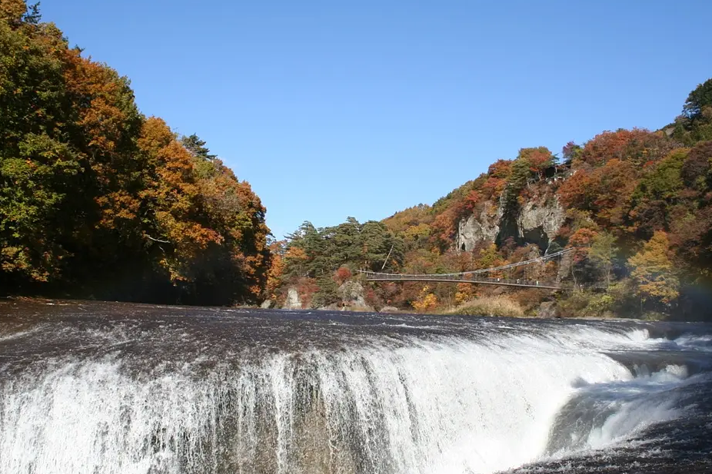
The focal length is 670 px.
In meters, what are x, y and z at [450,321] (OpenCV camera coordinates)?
(3.42, 3.08, 24.42)

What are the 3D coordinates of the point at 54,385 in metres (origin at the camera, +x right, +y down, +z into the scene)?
(-4.66, 2.30, 10.29)

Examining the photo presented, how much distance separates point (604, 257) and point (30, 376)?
51.2 meters

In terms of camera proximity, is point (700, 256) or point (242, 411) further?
point (700, 256)

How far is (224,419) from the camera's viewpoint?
10870mm

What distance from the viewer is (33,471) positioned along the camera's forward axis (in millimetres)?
9489

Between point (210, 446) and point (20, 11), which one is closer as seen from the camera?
point (210, 446)

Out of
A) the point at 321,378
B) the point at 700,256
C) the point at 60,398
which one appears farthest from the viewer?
the point at 700,256

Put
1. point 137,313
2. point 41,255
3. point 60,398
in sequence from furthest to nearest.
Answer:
point 41,255, point 137,313, point 60,398

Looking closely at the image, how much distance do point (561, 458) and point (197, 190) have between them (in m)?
26.6

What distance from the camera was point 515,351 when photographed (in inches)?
648

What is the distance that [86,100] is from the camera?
30.5 meters

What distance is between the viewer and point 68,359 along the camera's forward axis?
442 inches

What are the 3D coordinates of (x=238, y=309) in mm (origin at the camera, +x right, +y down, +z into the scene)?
(-5063, 3152, 28819)

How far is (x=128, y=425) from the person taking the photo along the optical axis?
10223 mm

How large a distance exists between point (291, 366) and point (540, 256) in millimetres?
70448

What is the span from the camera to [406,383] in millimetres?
13053

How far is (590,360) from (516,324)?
6.99 meters

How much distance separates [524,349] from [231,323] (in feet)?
25.2

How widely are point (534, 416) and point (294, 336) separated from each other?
545 cm

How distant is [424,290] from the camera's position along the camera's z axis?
75.1 metres

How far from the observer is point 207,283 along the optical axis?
45.1m

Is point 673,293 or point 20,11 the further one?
point 673,293
